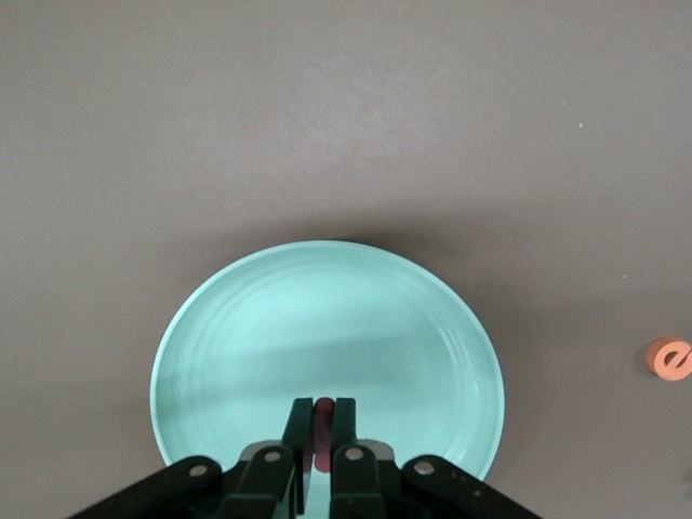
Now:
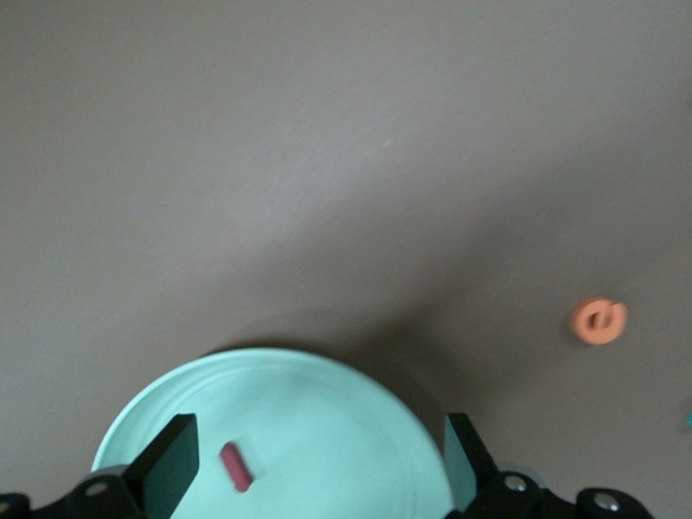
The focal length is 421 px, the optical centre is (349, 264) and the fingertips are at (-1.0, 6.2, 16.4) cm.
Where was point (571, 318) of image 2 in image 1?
[650, 347]
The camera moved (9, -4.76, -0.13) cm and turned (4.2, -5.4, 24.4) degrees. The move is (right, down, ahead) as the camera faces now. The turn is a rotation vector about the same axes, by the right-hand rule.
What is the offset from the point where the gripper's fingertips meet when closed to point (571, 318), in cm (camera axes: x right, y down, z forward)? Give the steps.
Same point in image 1: (650, 347)
Lens distortion: small
Corrected for the turn = (650, 347) rotated by (-4.2, 5.4, -24.4) degrees = (731, 233)
Disparity in x = 731 - 571 = 160 px
Pixels from centre = 731 - 349 = 382 px
Depth = (focal length * move right - pixels from centre * move ahead) / disparity = (421 * 9 - 382 * (-0.13)) / 160 = (3789 - (-49.66)) / 160 = 3838.66 / 160 = 24.0 cm
Right of the camera = (x - centre x) * depth / focal length = (571 - 349) * 24.0 / 421 = 12.7 cm
Down from the camera = (y - centre y) * depth / focal length = (318 - 264) * 24.0 / 421 = 3.1 cm
Offset = (right, down, depth) - fingertips = (12.7, 3.1, 24.0) - (-1.0, 6.2, 16.4) = (13.7, -3.1, 7.6) cm
Between the fingers? no
